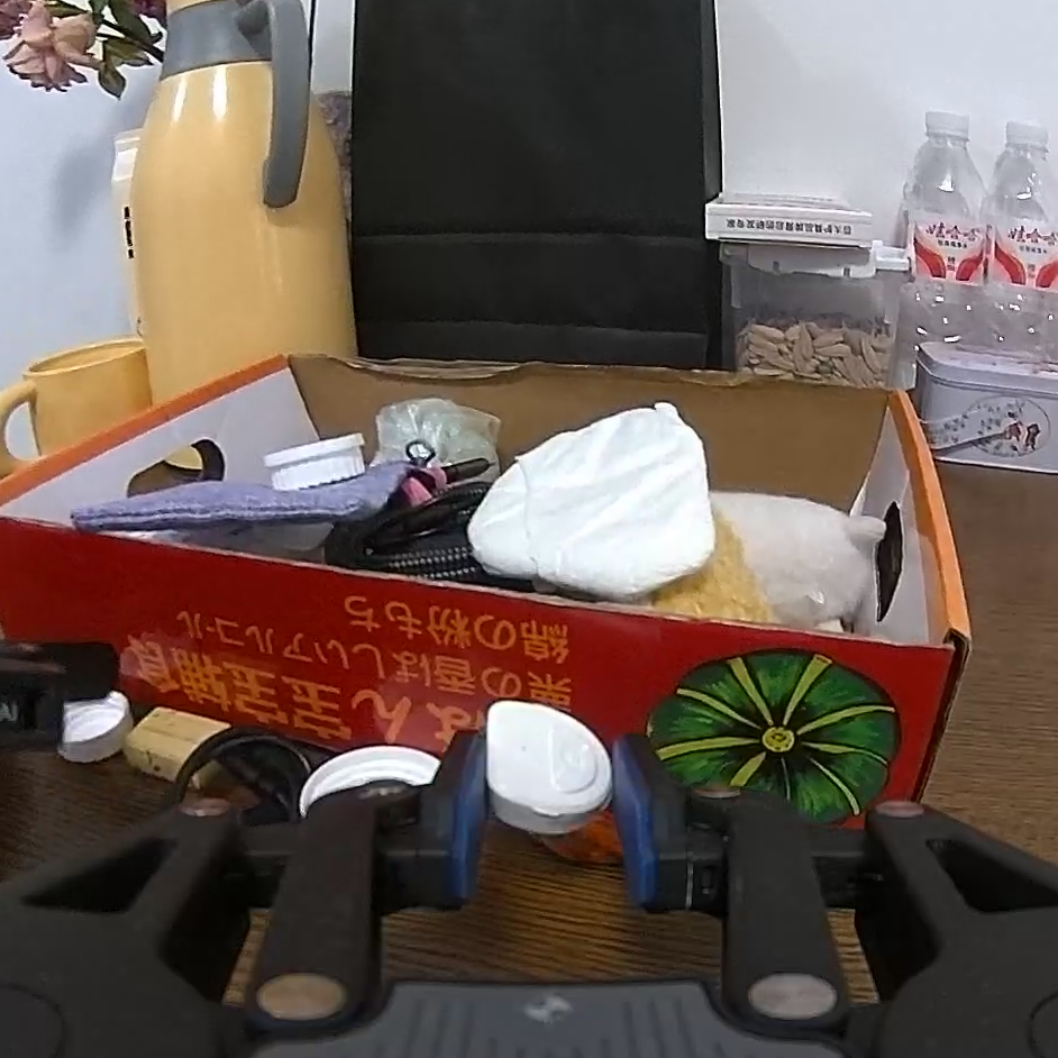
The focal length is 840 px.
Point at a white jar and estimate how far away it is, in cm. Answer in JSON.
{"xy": [317, 458], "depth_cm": 30.9}
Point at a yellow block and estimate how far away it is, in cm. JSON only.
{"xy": [174, 739], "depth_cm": 23.0}
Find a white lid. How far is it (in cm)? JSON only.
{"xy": [550, 762], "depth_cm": 14.0}
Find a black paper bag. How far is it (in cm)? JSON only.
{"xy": [539, 149], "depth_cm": 49.8}
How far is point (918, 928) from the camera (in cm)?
6.7
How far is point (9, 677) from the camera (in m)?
0.142
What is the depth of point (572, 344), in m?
0.541
